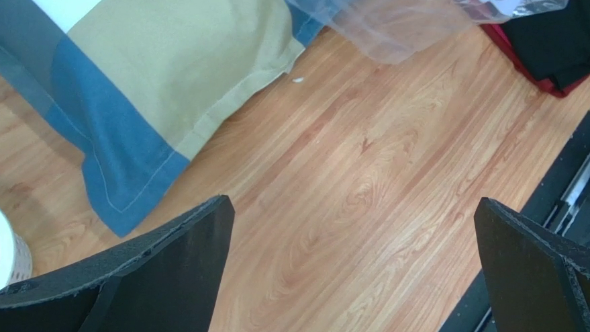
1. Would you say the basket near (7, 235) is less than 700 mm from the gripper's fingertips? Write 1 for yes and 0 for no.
1
